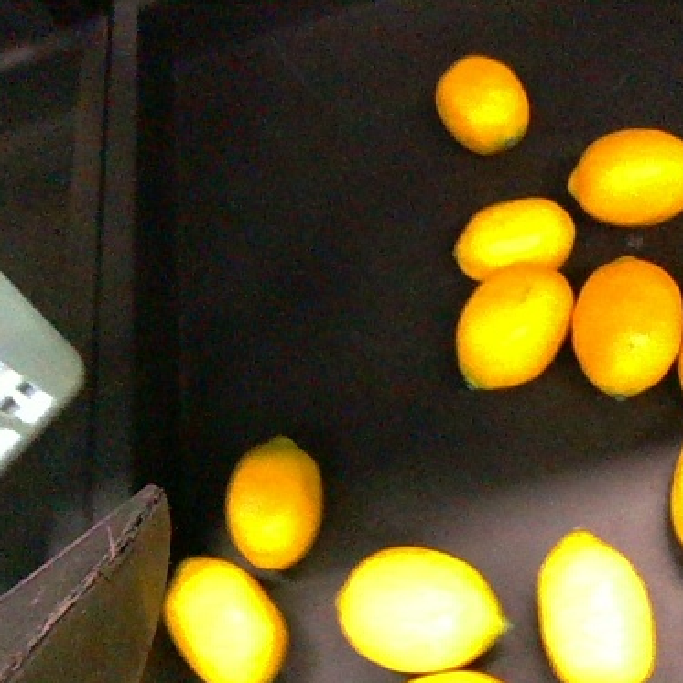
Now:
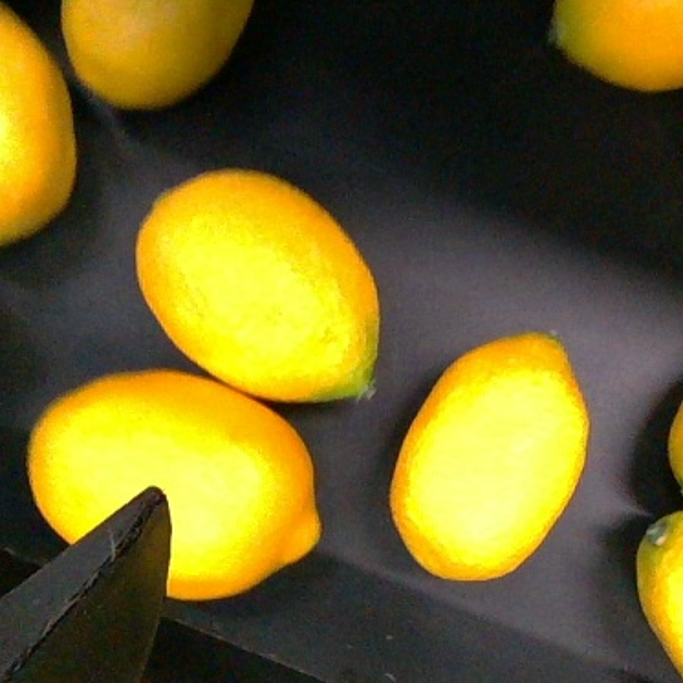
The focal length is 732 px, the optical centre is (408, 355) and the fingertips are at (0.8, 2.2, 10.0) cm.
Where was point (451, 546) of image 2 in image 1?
[613, 679]
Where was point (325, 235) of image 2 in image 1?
[431, 558]
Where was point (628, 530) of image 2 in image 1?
out of view
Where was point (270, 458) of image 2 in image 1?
out of view
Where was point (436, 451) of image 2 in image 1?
[563, 634]
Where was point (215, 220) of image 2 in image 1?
[376, 589]
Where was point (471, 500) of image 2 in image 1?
[598, 644]
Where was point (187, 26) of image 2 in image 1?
[297, 504]
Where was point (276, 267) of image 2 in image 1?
[420, 590]
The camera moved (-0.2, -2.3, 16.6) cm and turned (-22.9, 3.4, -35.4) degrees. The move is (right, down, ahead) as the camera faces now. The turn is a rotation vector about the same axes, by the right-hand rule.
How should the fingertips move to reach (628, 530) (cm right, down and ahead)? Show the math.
Match in image 1: out of view, so can't triangulate
Depth ≈ 25.7 cm
Right of the camera = (x - centre x) × depth / focal length = (628 - 408) × 25.7 / 732 = 7.7 cm
Down from the camera = (y - centre y) × depth / focal length = (530 - 355) × 25.7 / 732 = 6.1 cm
From the fingertips = (right, down, depth) - fingertips = (7.7, 6.1, 25.7) - (0.8, 2.2, 10.0) = (6.9, 3.9, 15.7) cm
Between the fingers? no
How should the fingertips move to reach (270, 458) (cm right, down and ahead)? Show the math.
Match in image 1: out of view, so can't triangulate
Depth ≈ 21.2 cm
Right of the camera = (x - centre x) × depth / focal length = (270 - 408) × 21.2 / 732 = -4.0 cm
Down from the camera = (y - centre y) × depth / focal length = (458 - 355) × 21.2 / 732 = 3.0 cm
From the fingertips = (right, down, depth) - fingertips = (-4.0, 3.0, 21.2) - (0.8, 2.2, 10.0) = (-4.8, 0.8, 11.2) cm
Between the fingers? no
